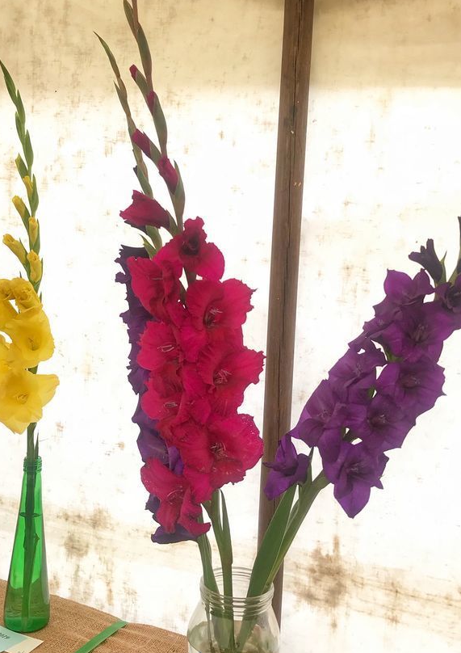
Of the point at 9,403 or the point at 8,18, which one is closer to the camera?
the point at 9,403

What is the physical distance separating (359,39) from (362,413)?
0.96 meters

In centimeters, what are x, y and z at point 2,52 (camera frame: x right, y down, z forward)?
(-55, -67, 173)

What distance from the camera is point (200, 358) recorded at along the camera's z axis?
2.36 ft

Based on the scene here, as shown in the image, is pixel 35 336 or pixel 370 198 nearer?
pixel 35 336

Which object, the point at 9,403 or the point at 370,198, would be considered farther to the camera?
the point at 370,198

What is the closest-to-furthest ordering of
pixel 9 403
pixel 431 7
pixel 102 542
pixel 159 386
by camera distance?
1. pixel 159 386
2. pixel 9 403
3. pixel 431 7
4. pixel 102 542

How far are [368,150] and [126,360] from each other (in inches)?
27.8

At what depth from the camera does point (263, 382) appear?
1.56 metres

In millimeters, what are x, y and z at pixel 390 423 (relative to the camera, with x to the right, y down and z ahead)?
(163, 99, 750)

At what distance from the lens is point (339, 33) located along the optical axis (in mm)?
1451

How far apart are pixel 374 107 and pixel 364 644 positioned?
3.54 ft

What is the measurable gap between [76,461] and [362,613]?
2.35ft

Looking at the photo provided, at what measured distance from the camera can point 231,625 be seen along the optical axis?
2.70 ft

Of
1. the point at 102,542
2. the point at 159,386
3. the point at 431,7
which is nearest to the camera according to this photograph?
the point at 159,386

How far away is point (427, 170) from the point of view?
140 cm

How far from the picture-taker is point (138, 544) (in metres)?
1.65

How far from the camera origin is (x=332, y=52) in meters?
1.46

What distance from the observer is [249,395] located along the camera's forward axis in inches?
61.4

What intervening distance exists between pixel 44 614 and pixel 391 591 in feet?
2.27

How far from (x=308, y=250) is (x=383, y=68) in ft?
1.26

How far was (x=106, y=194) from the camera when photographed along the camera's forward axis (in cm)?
164

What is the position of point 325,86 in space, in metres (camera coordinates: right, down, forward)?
(0.19, -0.49, 1.47)
